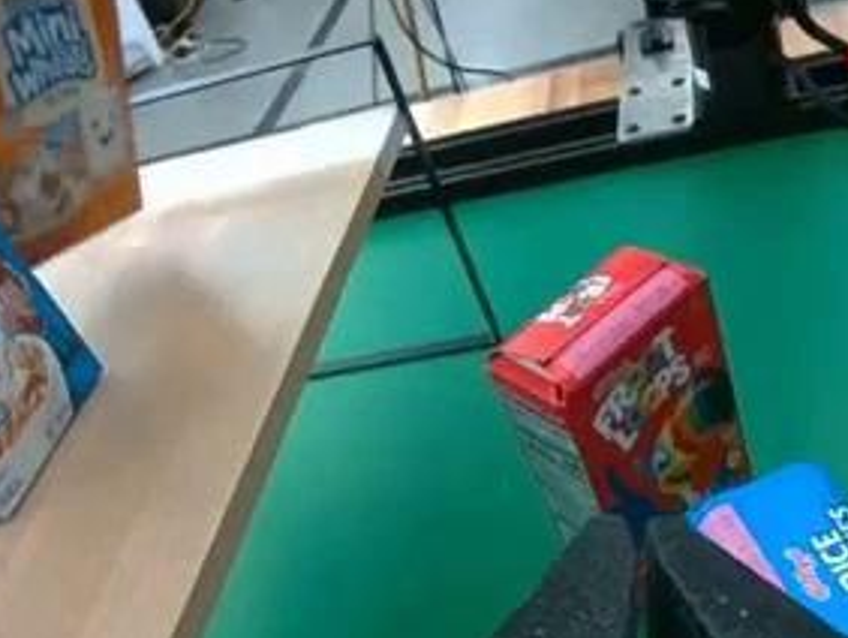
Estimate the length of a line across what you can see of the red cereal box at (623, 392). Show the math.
True size ≈ 8.0 cm
Edge pixels: (521, 441), (722, 347)
Size in pixels = sqrt((722 - 521)^2 + (441 - 347)^2) = 222 px
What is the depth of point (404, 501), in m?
0.47
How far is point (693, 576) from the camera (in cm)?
8.8
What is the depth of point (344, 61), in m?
3.33
